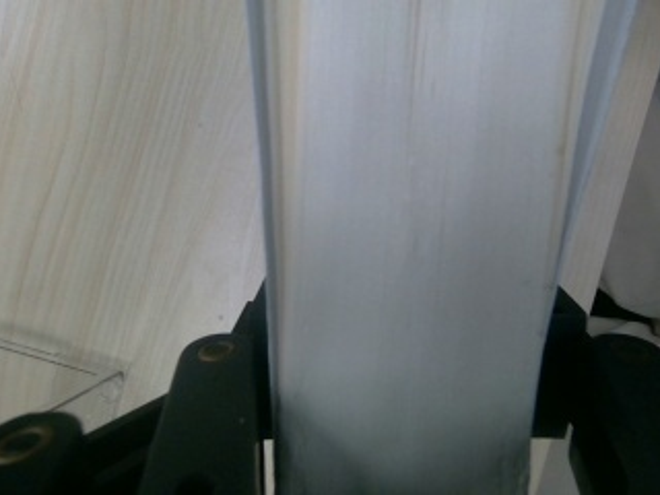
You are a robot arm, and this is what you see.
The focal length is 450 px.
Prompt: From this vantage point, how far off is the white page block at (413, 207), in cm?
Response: 6.4

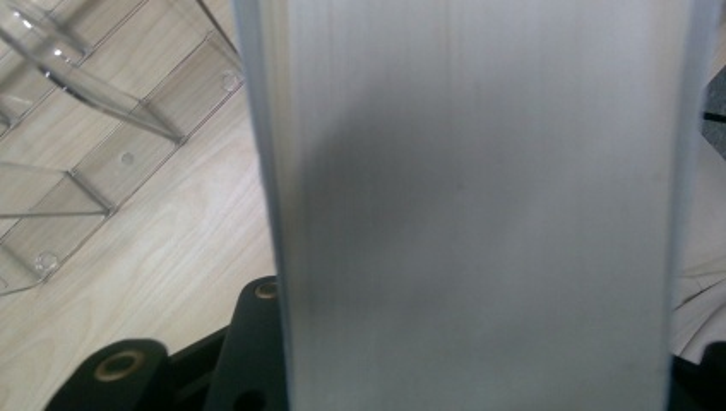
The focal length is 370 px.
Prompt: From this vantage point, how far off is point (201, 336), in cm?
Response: 30.0

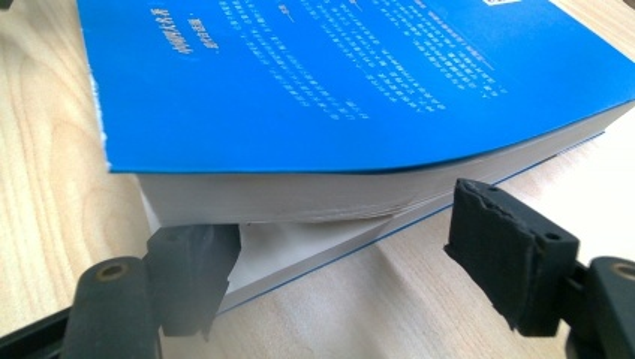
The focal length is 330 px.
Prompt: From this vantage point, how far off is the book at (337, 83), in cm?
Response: 11.6

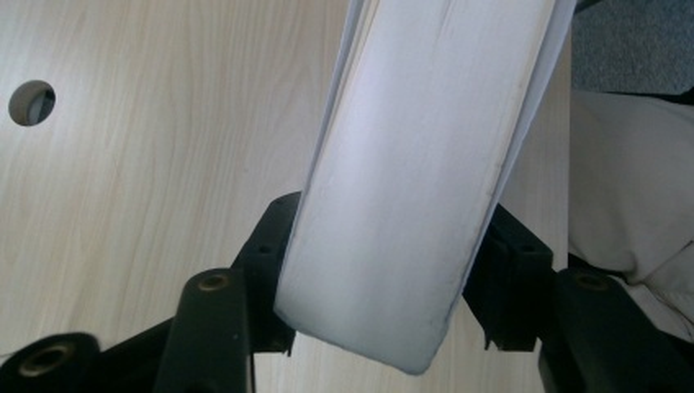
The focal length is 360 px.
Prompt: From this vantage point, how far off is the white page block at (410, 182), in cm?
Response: 7.1

